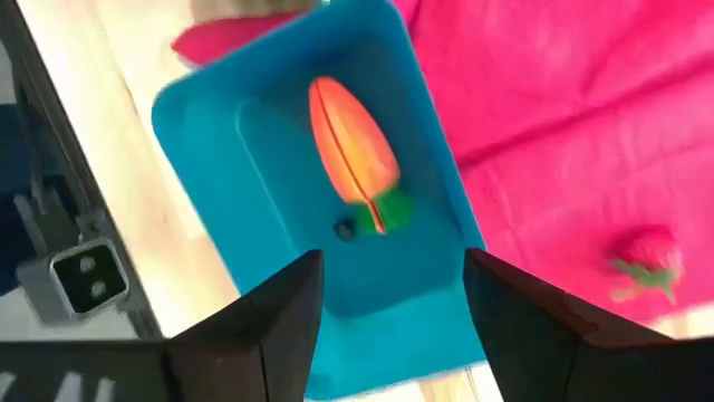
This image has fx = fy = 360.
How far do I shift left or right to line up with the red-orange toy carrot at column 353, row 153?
0.6in left
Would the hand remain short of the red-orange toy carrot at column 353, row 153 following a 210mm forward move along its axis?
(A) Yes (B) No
(B) No
